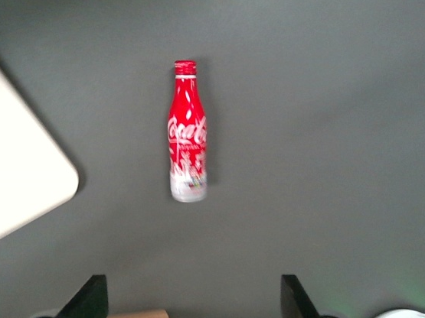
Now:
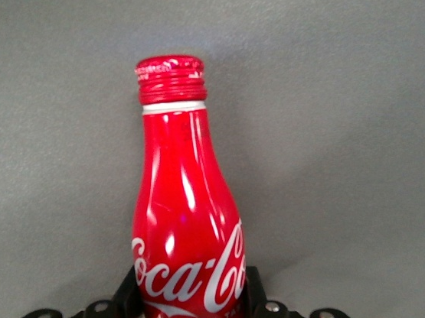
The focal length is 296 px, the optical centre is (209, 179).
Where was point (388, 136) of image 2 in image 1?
[263, 90]
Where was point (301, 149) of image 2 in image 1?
[229, 93]
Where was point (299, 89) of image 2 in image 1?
[229, 70]
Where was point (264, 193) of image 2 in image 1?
[215, 109]
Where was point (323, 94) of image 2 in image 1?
[238, 73]
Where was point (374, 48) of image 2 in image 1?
[258, 57]
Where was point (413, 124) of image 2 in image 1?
[273, 87]
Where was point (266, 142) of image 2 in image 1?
[216, 89]
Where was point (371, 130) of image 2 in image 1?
[256, 87]
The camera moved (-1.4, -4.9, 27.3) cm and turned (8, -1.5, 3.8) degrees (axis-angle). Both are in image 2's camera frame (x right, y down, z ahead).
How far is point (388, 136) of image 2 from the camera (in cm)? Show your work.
Same point in image 1: (263, 90)
Lens distortion: small
Corrected for the turn = (263, 90) rotated by (-8, 1.5, -3.8) degrees = (265, 130)
Shift in x = 265 - 388 = -123 px
Pixels from centre = 265 - 209 = 56 px
Depth = (focal length * move right - pixels from centre * move ahead) / shift = (296 * (-1.4) - 56 * 27.3) / (-123) = (-414.4 - 1528.8) / (-123) = -1943.2 / (-123) = 15.8 cm
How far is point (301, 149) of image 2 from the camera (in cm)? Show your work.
Same point in image 1: (229, 93)
Lens distortion: small
Corrected for the turn = (229, 93) rotated by (-8, 1.5, -3.8) degrees = (232, 135)
Shift in x = 232 - 301 = -69 px
Pixels from centre = 232 - 209 = 23 px
Depth = (focal length * move right - pixels from centre * move ahead) / shift = (296 * (-1.4) - 23 * 27.3) / (-69) = (-414.4 - 627.9) / (-69) = -1042.3 / (-69) = 15.1 cm
